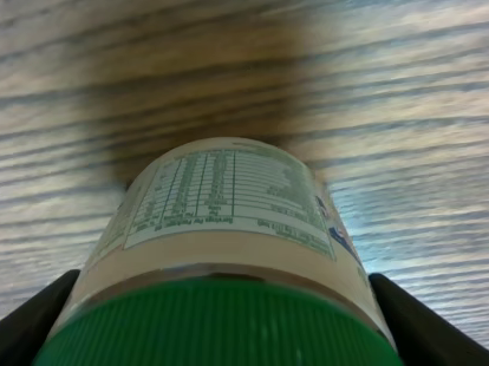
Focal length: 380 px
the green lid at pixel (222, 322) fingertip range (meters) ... 0.042
